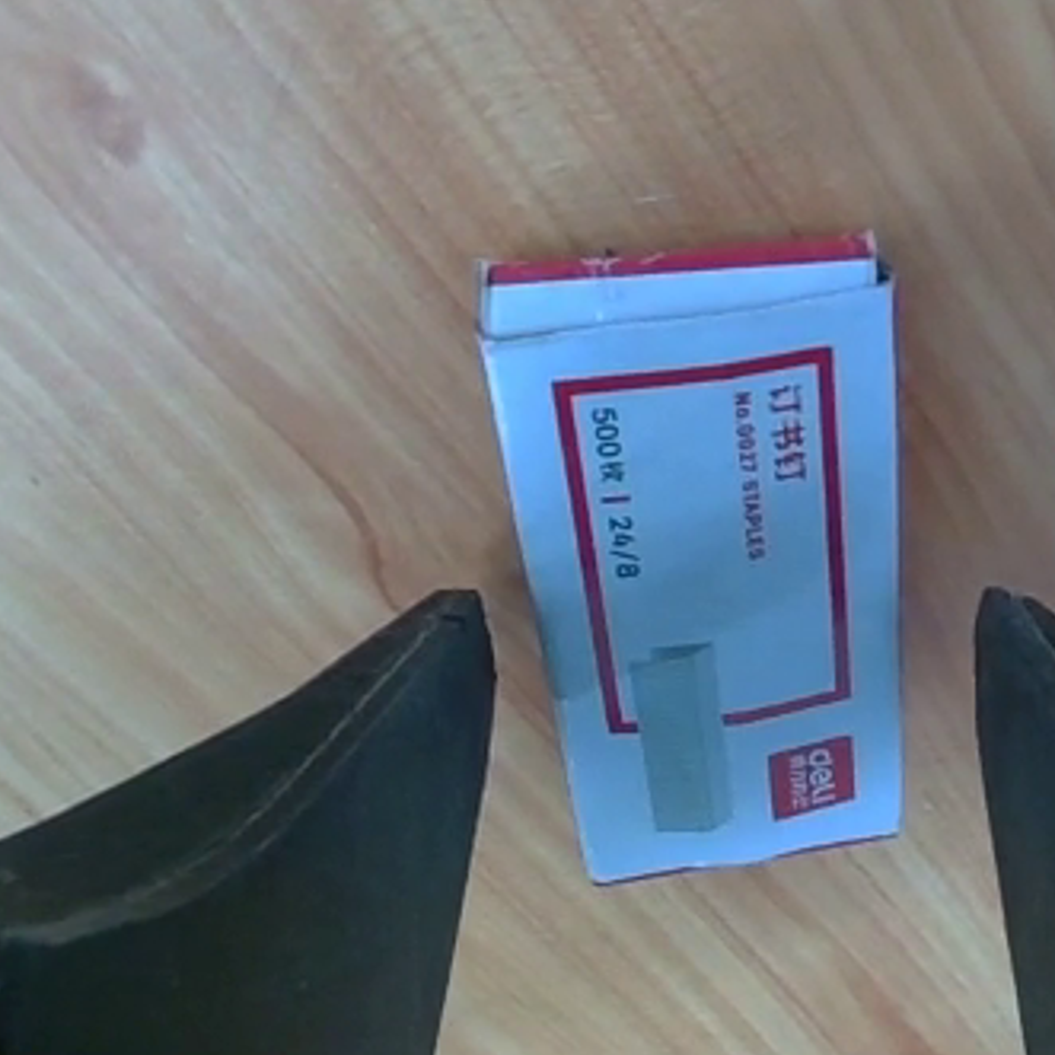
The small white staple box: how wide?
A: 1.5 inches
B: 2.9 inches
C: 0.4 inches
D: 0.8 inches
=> A
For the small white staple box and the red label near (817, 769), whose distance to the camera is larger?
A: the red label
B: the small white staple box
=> A
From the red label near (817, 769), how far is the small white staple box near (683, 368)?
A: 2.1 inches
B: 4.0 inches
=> A
